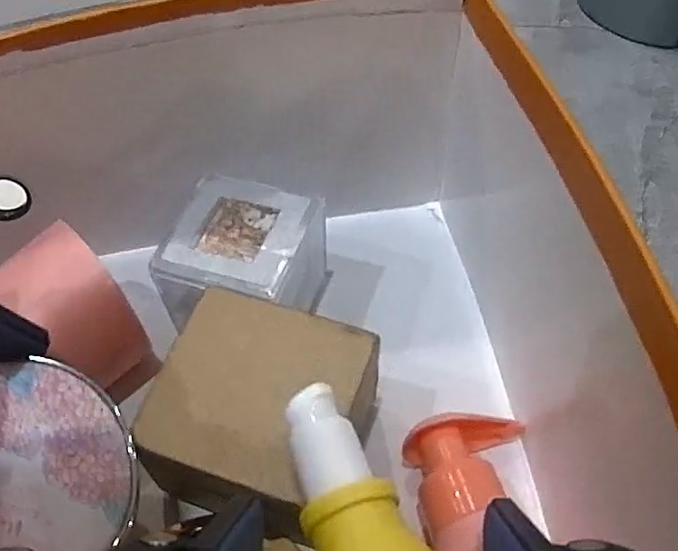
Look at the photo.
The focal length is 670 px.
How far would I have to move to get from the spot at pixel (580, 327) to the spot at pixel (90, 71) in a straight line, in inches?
approximately 6.5 in
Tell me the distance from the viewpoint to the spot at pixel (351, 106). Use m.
approximately 0.231 m
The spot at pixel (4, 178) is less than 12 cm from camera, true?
no
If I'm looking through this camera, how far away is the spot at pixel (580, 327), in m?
approximately 0.163 m
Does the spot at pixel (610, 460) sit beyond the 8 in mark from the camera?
no
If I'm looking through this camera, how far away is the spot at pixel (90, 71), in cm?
approximately 19.9 cm
